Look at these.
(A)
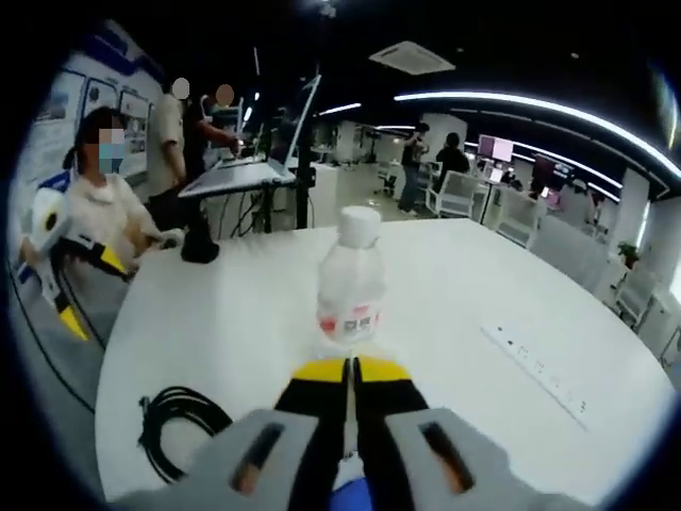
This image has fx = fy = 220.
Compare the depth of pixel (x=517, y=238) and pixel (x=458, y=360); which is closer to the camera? Pixel (x=458, y=360).
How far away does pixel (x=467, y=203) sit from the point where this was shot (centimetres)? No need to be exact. About 247 centimetres.
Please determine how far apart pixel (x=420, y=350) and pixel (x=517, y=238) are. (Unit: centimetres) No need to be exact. About 223 centimetres.
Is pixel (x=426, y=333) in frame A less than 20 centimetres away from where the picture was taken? Nope.
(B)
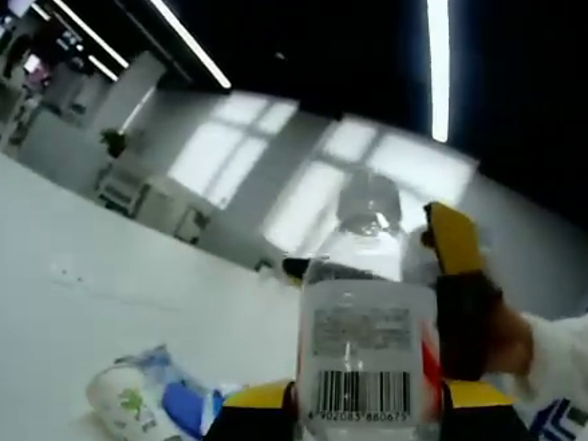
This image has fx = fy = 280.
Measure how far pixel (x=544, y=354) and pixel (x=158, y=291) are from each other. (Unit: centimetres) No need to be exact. About 69 centimetres.
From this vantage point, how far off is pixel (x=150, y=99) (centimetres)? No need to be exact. About 495 centimetres.
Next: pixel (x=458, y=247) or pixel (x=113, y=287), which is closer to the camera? Pixel (x=458, y=247).
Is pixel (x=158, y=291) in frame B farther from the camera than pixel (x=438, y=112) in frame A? Nope.
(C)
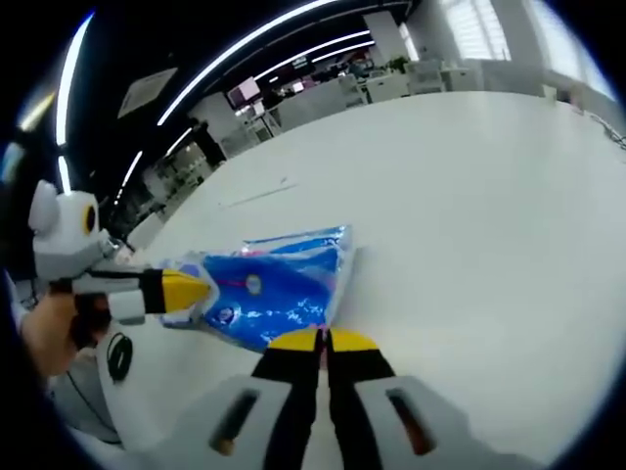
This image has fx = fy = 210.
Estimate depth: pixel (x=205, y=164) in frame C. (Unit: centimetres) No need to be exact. About 365 centimetres.
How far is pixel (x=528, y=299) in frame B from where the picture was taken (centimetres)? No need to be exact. About 188 centimetres.
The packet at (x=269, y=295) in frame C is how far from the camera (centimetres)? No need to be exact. About 16 centimetres.
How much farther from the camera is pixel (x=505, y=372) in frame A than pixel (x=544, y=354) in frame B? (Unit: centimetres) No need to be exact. 6 centimetres.
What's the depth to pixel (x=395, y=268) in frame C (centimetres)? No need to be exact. About 15 centimetres.
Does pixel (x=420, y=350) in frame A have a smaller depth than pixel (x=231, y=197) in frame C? Yep.
